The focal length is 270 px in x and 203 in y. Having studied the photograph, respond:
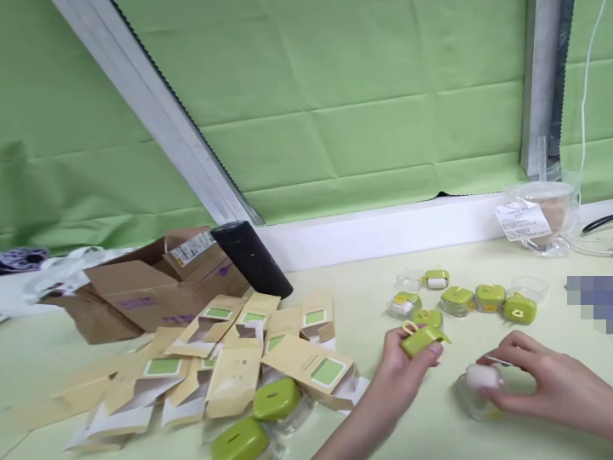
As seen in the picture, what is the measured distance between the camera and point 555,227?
0.407 m

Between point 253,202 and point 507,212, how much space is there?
597 mm

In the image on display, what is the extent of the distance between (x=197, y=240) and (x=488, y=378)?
567mm

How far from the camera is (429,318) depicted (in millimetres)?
358

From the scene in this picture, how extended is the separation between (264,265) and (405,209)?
1.043ft

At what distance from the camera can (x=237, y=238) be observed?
0.548 meters

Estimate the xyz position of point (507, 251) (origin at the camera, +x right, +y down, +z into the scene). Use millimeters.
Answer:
(421, 62, 489)

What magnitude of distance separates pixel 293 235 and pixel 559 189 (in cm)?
56.7

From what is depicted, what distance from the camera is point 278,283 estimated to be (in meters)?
0.612

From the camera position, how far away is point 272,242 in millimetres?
707

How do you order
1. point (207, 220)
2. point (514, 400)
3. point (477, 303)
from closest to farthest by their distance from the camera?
point (514, 400) → point (477, 303) → point (207, 220)

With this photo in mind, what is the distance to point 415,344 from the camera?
25.7 centimetres

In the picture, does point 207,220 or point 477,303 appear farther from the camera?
point 207,220

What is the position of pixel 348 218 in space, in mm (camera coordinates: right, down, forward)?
(90, -33, 606)

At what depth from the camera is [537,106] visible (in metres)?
0.454

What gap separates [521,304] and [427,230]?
295 mm

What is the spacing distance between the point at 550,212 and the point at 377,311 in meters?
0.406

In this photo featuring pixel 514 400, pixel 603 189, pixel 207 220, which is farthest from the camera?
pixel 207 220

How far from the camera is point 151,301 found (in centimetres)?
60.9

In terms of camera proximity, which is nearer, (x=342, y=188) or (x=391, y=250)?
(x=391, y=250)

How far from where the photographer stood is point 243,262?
0.574 m

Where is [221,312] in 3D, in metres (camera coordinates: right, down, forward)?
(-0.127, 0.176, 0.512)
